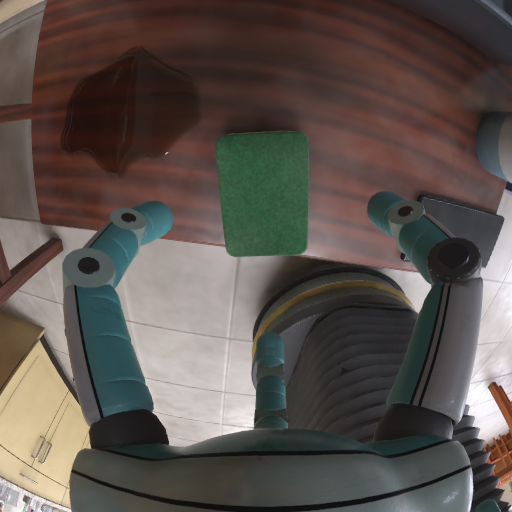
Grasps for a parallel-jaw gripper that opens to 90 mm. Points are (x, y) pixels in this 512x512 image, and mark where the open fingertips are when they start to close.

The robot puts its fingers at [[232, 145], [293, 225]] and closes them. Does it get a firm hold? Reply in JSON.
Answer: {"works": false, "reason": "too_narrow"}

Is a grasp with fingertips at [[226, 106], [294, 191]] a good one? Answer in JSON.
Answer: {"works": false, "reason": "finger_hits_object"}

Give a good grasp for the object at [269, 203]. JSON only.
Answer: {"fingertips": [[210, 194], [318, 188]]}

